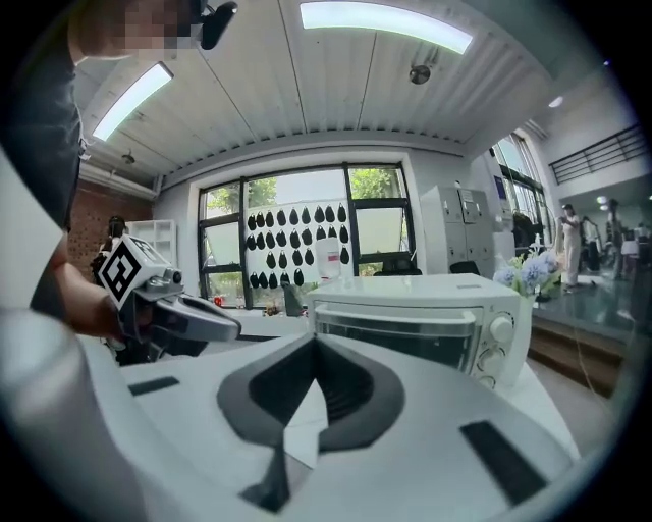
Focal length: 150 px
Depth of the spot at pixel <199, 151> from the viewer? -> Its depth is about 1.72 m.
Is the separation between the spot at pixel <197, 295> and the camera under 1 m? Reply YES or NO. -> NO
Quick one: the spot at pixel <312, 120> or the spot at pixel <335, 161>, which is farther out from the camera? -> It would be the spot at pixel <335, 161>.
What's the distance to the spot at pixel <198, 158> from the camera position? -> The depth is 1.88 m.
